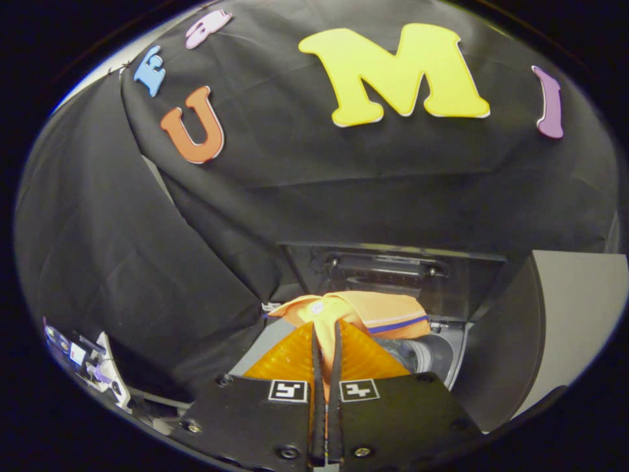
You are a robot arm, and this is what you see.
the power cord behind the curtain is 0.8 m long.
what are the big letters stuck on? the letters are on the black fabric hanging in the background.
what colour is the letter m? bright yellow
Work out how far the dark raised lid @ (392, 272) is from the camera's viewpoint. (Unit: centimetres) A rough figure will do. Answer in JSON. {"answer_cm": 28}
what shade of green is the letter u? the letter u isn't green, it's an orangey brown.
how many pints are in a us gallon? there are 8 pints in a us gallon.
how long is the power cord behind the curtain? the power cord is 0.8 m long.
